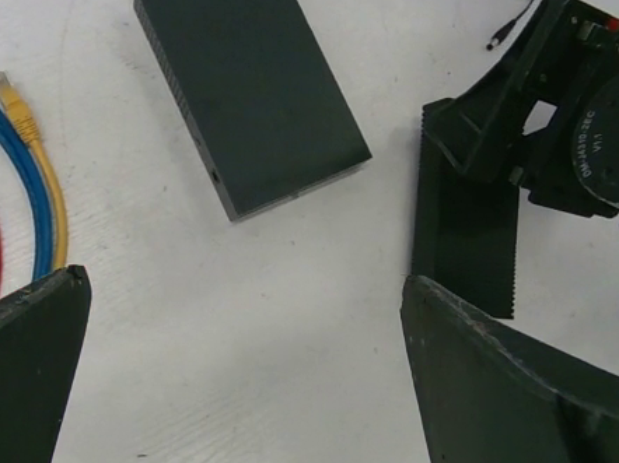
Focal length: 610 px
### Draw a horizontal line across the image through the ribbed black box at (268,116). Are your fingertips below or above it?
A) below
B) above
A) below

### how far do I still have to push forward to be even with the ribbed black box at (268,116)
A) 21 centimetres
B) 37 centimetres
A) 21 centimetres

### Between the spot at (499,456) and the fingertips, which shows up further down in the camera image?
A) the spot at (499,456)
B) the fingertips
A) the spot at (499,456)

